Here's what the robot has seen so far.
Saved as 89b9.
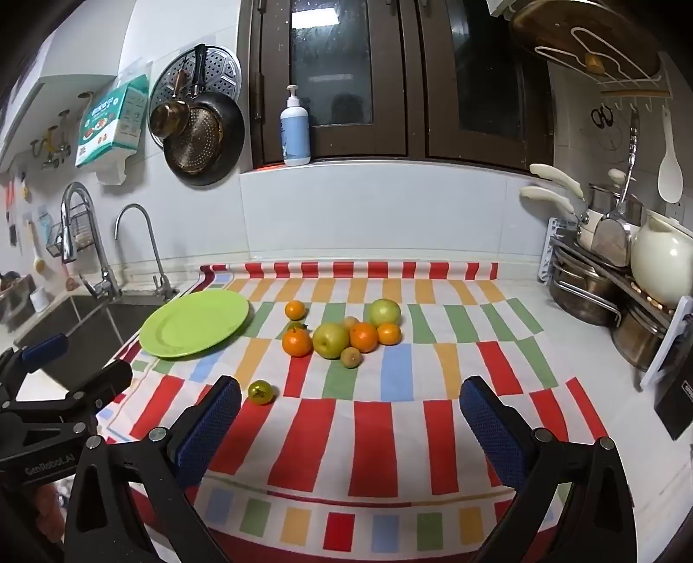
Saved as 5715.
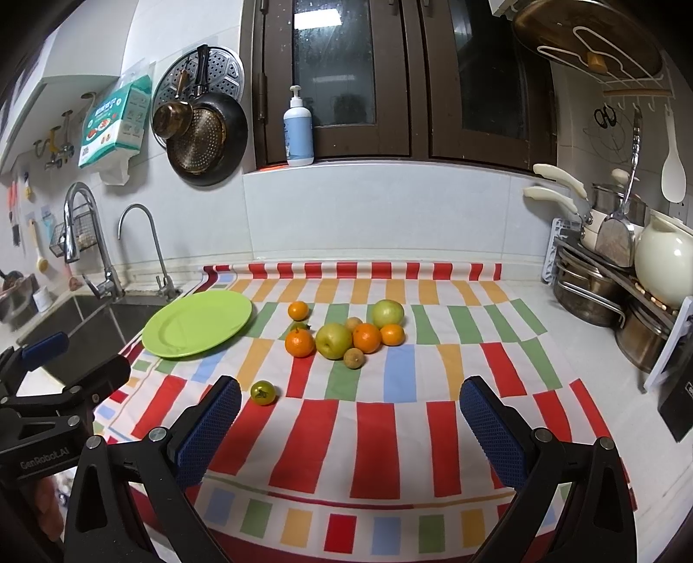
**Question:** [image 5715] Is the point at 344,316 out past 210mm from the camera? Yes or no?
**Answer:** Yes.

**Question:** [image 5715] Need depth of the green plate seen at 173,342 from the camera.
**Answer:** Approx. 383mm.

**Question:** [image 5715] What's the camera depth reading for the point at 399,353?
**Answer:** Approx. 366mm.

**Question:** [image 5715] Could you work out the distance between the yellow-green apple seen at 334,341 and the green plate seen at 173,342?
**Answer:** Approx. 286mm.

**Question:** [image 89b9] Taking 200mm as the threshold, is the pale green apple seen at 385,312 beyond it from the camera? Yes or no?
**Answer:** Yes.

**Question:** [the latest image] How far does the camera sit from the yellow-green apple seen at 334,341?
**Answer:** Approx. 341mm.

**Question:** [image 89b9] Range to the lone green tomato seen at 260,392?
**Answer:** Approx. 281mm.

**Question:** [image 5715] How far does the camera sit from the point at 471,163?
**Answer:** Approx. 520mm.

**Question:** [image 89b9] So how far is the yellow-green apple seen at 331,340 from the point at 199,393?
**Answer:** Approx. 193mm.

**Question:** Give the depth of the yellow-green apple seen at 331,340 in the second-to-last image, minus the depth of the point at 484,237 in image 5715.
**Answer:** -197mm.

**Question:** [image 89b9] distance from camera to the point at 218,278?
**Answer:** Approx. 617mm.

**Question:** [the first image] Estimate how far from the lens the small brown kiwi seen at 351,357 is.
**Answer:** Approx. 336mm.

